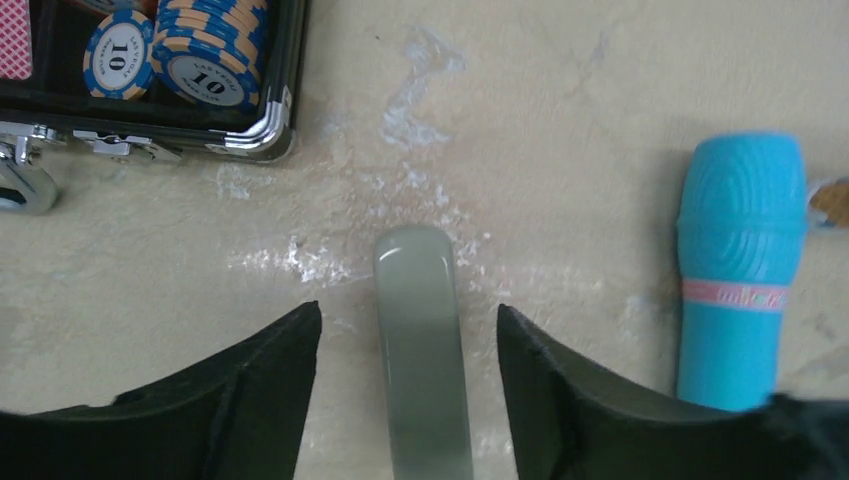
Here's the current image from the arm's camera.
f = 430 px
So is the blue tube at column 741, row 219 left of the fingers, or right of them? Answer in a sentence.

To center on the blue tube at column 741, row 219, the arm must translate right.

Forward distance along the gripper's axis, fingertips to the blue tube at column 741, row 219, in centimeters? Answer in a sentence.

The blue tube at column 741, row 219 lies ahead of the gripper tips, along the gripper axis, by 3.6cm.

